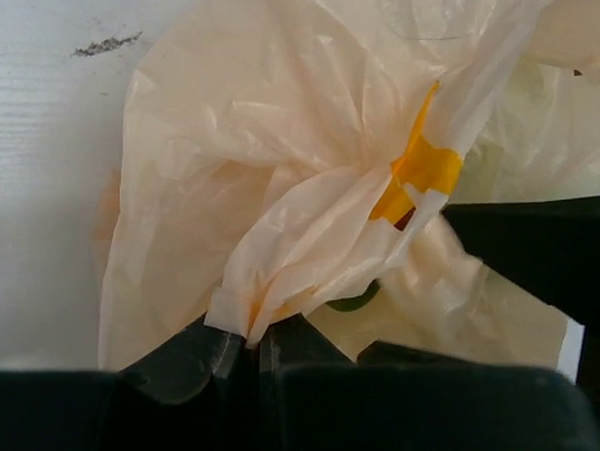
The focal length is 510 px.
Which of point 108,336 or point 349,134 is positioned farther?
point 108,336

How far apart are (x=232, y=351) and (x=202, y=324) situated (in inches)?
0.61

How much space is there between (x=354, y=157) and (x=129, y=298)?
97 millimetres

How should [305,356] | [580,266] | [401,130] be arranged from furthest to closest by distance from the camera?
[580,266] > [401,130] > [305,356]

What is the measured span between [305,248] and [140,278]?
89 mm

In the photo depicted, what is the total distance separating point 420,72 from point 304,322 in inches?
3.73

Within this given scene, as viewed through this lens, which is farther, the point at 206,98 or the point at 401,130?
the point at 206,98

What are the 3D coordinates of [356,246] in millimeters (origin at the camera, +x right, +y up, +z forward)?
(13, -5, 121)

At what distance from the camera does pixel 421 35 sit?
16.3cm

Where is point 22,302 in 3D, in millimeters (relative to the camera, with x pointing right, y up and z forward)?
(-106, -29, 187)

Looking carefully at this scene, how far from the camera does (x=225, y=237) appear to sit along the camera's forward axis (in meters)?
0.170

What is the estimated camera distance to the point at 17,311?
18.6 cm

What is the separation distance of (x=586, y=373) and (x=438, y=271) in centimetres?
6.7

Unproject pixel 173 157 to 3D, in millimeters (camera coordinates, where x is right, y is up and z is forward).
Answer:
(-44, 24, 174)

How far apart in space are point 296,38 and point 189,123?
0.152 ft

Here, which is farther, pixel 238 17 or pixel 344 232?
pixel 238 17

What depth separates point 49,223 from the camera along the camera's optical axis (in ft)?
0.631

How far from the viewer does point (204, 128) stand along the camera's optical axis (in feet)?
0.564

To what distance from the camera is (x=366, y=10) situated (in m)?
0.165

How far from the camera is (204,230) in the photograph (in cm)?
17.3

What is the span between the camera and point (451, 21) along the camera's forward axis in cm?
16.5

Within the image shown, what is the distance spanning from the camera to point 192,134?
0.173 meters

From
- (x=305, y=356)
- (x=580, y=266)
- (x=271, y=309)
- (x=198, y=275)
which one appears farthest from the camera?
(x=580, y=266)
